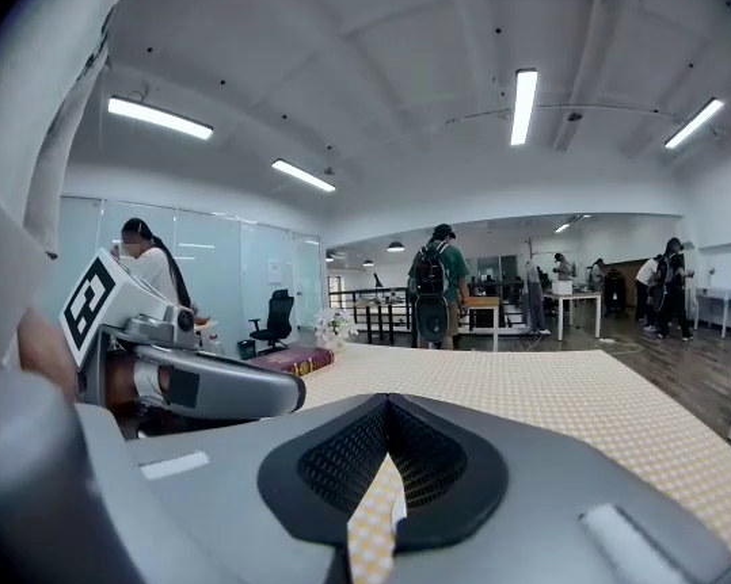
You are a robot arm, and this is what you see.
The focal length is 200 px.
Report the depth value at the spot at pixel (342, 243).
A. 2.28m
B. 4.69m
B. 4.69m
I need to know which of the spot at pixel (419, 106) and the spot at pixel (444, 218) is farther from the camera.
A. the spot at pixel (444, 218)
B. the spot at pixel (419, 106)
A. the spot at pixel (444, 218)
How far off is the spot at pixel (362, 203) from whoever took this picture?
A. 4.28m
B. 12.07m
C. 7.19m
A. 4.28m
